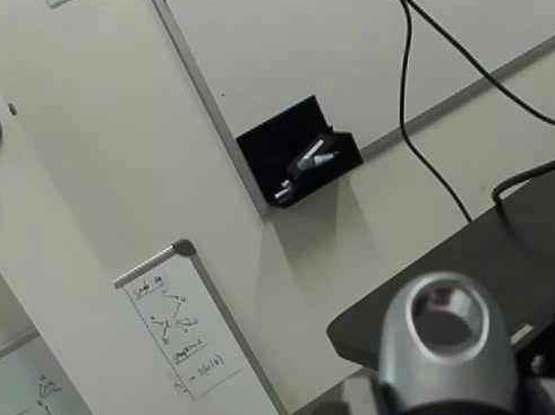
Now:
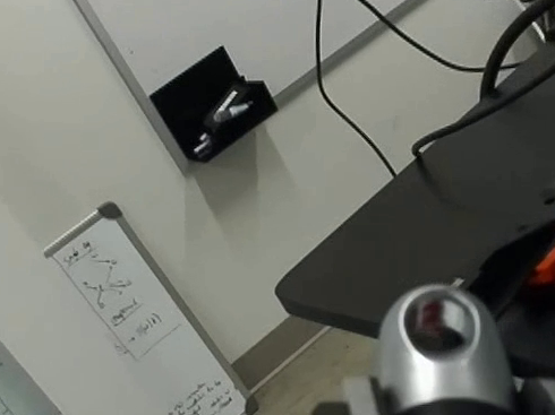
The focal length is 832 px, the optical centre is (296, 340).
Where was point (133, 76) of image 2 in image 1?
[222, 118]
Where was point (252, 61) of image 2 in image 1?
[340, 113]
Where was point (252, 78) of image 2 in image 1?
[340, 129]
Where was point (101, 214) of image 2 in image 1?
[175, 250]
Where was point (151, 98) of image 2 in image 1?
[237, 141]
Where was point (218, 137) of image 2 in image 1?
[299, 184]
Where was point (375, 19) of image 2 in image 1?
[479, 76]
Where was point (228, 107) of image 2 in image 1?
[312, 156]
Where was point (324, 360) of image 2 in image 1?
out of view
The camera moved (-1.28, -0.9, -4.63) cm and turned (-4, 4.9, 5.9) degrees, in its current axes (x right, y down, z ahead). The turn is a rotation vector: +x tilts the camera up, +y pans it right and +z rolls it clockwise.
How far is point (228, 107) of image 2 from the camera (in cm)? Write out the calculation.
Same point in image 1: (312, 156)
Lens distortion: small
With the camera's turn undone = (312, 156) rotated by (4, -4.9, -5.9) degrees = (218, 96)
Parallax in y = 96 − 107 = -11 px
Pixels from centre = 96 − 340 = -244 px
Depth = (focal length × move down − pixels from centre × move ahead) / parallax = (832 × (-0.9) − (-244) × (-4.63)) / (-11) = (-748.8 − 1129.72) / (-11) = -1878.52 / (-11) = 170.8 cm
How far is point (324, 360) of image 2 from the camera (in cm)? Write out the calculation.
Same point in image 1: out of view, so can't triangulate
Depth ≈ 196.3 cm
